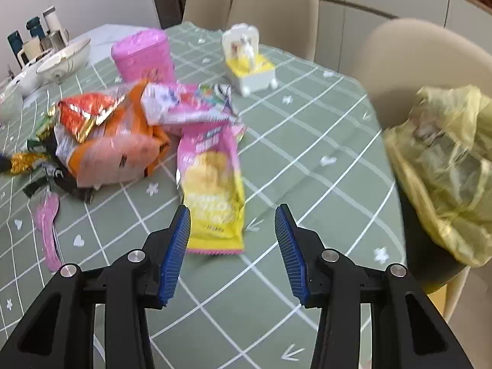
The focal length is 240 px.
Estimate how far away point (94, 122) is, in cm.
21.9
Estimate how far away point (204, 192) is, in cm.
20.1
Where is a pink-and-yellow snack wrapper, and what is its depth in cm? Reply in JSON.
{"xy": [209, 165], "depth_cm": 21.9}
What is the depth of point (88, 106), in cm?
22.9
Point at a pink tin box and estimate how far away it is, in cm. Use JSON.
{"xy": [139, 56], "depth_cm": 27.5}
